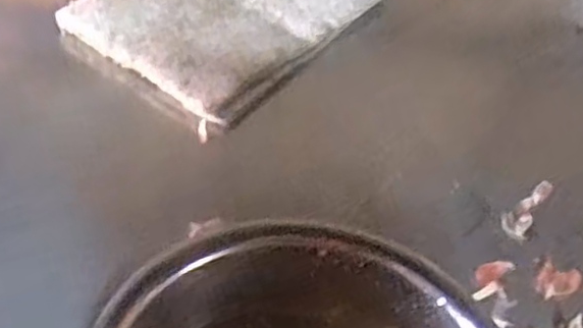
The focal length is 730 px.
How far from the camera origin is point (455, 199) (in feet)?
2.381

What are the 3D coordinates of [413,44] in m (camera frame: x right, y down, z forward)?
(0.140, -0.139, 0.875)

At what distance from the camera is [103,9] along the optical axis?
808mm

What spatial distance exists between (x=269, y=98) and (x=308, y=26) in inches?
4.05

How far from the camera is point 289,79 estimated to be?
0.817 m

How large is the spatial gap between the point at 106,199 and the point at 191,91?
149 mm

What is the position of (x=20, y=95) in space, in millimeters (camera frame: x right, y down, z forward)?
(-369, -94, 966)

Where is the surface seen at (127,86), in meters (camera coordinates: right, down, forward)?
(-0.182, -0.086, 0.796)

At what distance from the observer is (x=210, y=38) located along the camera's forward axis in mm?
809

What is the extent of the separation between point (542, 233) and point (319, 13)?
34.7 cm

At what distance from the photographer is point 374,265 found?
54.9 cm

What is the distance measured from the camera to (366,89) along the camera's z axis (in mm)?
815

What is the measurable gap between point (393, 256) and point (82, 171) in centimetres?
31.7

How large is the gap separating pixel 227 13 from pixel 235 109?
0.142m

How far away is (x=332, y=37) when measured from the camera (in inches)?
34.09

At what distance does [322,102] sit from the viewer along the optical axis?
2.630 feet

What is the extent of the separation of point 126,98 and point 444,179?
35.3 centimetres

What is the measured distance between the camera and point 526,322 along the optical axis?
656 millimetres
